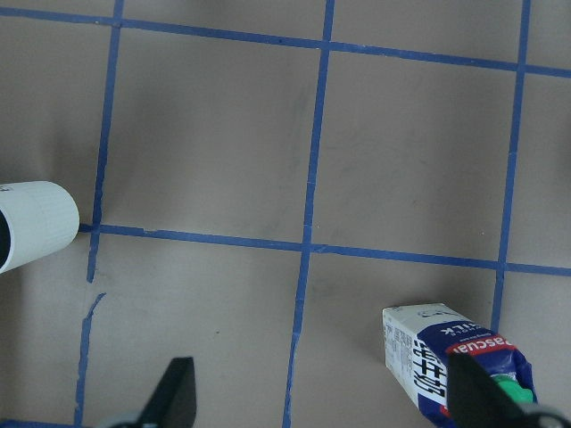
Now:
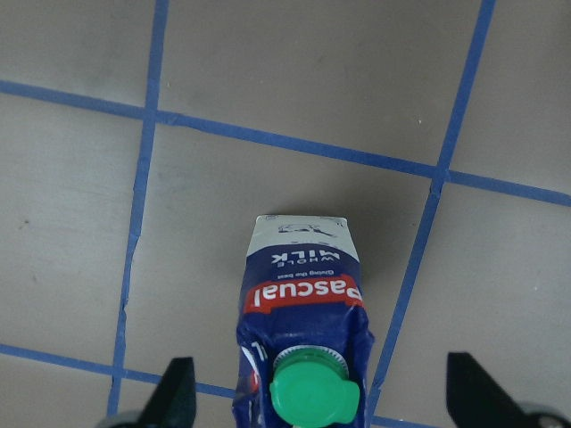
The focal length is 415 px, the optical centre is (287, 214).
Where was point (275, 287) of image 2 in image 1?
[464, 346]
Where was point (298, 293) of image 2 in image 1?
[479, 347]
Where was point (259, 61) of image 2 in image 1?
[375, 207]
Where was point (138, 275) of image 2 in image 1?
[300, 363]
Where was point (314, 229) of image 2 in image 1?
[443, 312]
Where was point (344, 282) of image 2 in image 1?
[500, 338]
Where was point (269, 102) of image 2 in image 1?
[384, 231]
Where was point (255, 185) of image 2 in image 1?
[379, 287]
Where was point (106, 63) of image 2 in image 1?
[276, 217]
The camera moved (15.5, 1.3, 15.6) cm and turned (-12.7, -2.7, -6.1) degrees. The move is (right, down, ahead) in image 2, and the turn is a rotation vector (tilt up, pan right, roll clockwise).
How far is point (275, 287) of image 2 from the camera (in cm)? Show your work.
Match in image 1: (464, 346)
Lens distortion: small
Corrected for the turn = (464, 346) rotated by (12.7, 2.7, 6.1) degrees = (468, 270)
Disparity in x = 468 − 275 = 193 px
Pixels from centre = 468 − 287 = 181 px
Depth = (focal length × move right − pixels from centre × move ahead) ÷ disparity = (415 × 15.5 − 181 × 15.6) ÷ 193 = (6432.5 − 2823.6) ÷ 193 = 3608.9 ÷ 193 = 18.7 cm
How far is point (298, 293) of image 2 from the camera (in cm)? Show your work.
Match in image 1: (479, 347)
Lens distortion: small
Corrected for the turn = (479, 347) rotated by (12.7, 2.7, 6.1) degrees = (483, 273)
Disparity in x = 483 − 298 = 185 px
Pixels from centre = 483 − 287 = 196 px
Depth = (focal length × move right − pixels from centre × move ahead) ÷ disparity = (415 × 15.5 − 196 × 15.6) ÷ 185 = (6432.5 − 3057.6) ÷ 185 = 3374.9 ÷ 185 = 18.2 cm
